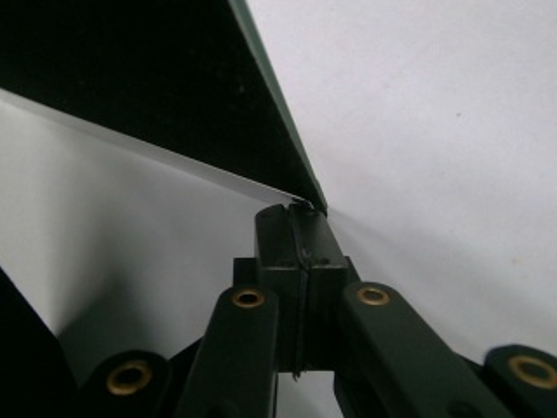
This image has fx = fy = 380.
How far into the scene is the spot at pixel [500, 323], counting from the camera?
10.7cm
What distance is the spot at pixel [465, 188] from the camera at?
12.5cm
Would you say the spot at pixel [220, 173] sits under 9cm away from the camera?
no
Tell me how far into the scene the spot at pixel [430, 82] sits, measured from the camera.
14.4cm
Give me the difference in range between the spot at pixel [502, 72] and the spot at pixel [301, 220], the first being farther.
4.7cm
